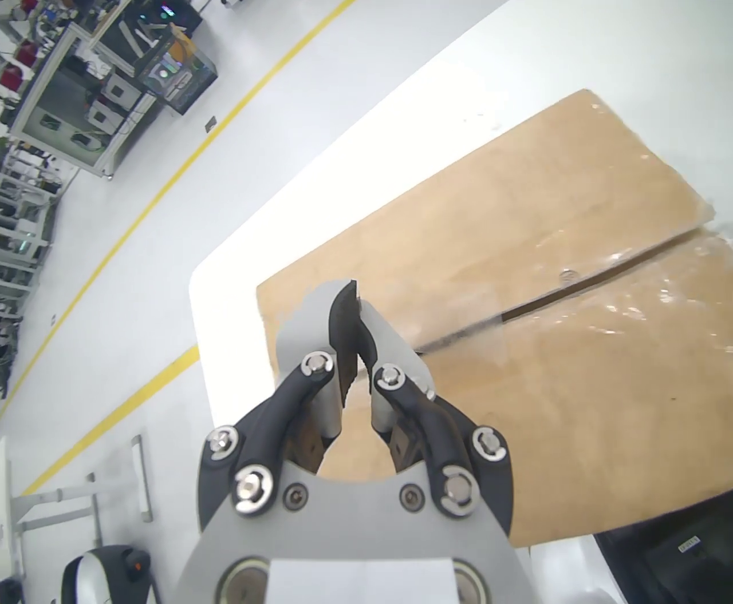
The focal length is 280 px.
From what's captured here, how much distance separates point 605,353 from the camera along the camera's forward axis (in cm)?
14.1

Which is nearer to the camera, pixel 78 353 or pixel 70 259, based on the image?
pixel 78 353

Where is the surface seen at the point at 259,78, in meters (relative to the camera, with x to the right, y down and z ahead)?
(-0.656, -1.530, 1.774)

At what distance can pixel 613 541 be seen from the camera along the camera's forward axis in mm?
415

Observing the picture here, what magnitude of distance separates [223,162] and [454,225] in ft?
6.586

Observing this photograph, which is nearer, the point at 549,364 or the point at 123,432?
the point at 549,364

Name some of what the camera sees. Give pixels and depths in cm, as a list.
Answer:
- box [489,229]: 18.2 cm

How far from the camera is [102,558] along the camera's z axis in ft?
3.789

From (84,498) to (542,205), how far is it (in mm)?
2843

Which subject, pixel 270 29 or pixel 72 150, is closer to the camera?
pixel 270 29

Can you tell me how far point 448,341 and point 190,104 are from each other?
2918 mm

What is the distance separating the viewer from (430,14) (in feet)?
4.102

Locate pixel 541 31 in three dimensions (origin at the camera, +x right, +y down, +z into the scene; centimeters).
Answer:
(26.9, -39.7, 35.7)

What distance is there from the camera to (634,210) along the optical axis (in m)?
0.144

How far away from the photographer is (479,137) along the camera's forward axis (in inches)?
14.62

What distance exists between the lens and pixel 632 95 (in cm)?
29.1

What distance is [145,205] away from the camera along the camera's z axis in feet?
6.926

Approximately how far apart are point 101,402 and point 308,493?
8.571ft
